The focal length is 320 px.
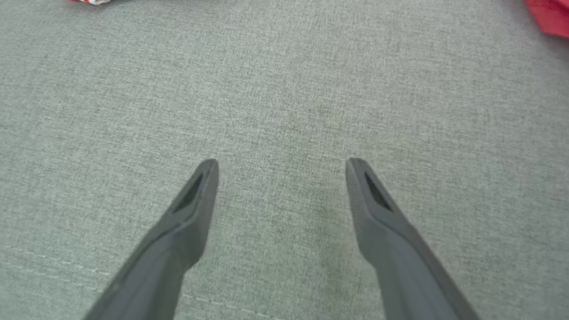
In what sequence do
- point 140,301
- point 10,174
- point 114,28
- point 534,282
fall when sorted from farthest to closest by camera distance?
point 114,28 → point 10,174 → point 534,282 → point 140,301

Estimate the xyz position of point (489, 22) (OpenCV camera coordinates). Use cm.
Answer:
(11.6, -7.8, 17.7)

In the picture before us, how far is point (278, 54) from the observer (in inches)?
6.51

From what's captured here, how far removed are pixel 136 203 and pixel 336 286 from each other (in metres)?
0.090

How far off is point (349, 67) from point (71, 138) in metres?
0.140

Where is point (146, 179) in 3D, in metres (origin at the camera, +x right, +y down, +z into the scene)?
(-0.061, 0.009, 0.138)

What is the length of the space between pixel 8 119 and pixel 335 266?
17.2cm

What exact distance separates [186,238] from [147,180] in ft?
0.232

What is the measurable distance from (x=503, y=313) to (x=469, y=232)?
1.20 inches

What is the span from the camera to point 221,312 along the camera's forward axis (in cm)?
11.5

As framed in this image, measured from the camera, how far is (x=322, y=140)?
143 mm

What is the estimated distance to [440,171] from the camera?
13.7 cm

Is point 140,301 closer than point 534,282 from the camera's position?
Yes

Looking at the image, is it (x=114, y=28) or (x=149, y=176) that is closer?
(x=149, y=176)

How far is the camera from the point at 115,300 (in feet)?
0.197

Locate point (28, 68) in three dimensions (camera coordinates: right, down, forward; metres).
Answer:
(-0.140, -0.050, 0.165)

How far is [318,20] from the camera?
0.178 m

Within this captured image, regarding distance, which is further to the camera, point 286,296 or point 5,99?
point 5,99

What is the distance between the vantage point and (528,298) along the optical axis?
116 mm

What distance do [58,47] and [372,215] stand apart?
191 mm

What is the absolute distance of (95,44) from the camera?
17.1 cm

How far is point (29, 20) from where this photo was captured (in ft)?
0.610

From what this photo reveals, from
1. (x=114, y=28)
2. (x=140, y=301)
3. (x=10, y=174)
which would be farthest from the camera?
(x=114, y=28)
